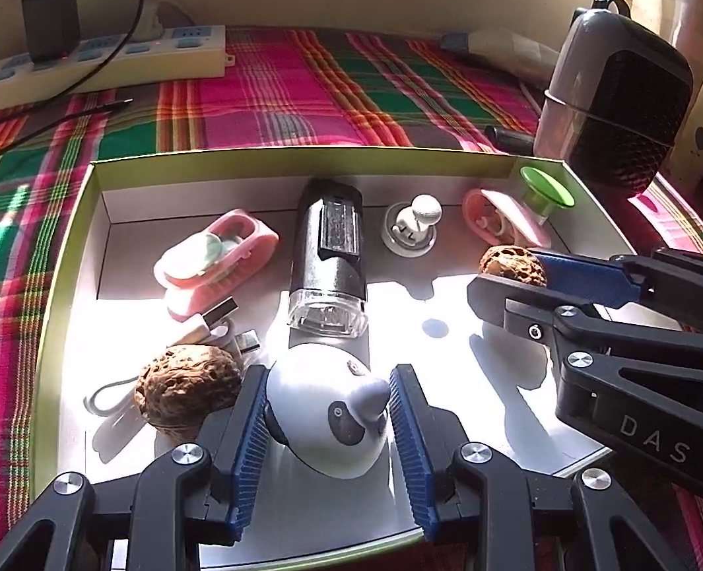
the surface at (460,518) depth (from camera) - 0.066 meters
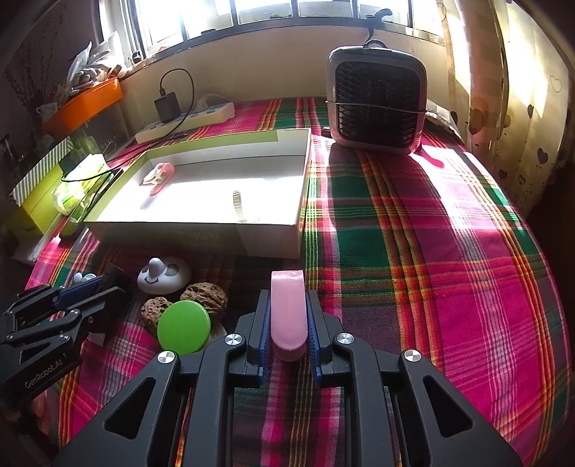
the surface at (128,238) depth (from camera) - 0.175 meters
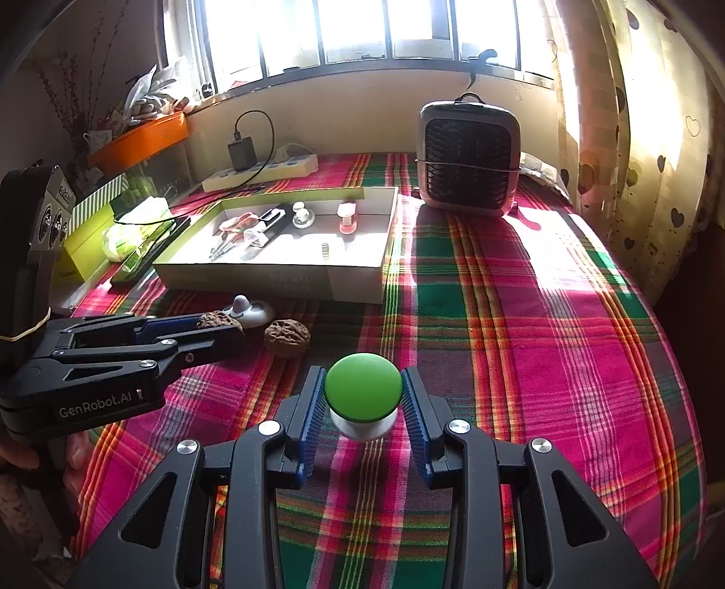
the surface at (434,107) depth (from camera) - 0.235 meters
